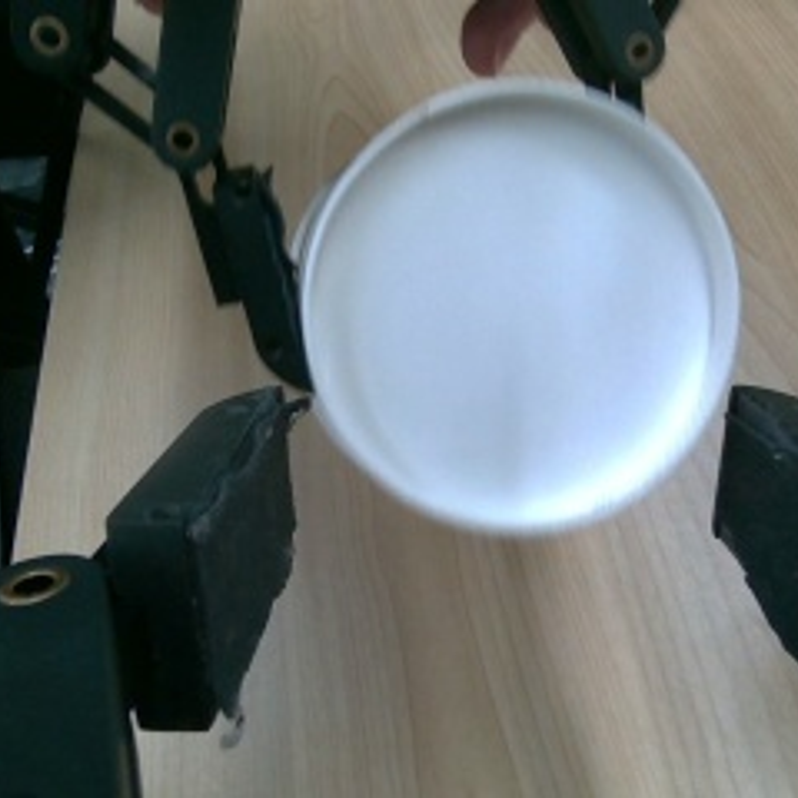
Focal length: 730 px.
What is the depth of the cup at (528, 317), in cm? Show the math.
Physical span ~ 6.7 cm
Edges: (363, 152), (675, 464)
Span in pixels = sqrt((675 - 363)**2 + (464 - 152)**2) = 441 px
Depth = focal length * physical span / span in pixels = 730 * 6.7 / 441 = 11.1 cm
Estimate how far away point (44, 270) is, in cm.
34.6
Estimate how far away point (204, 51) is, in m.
0.110
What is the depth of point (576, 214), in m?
0.114
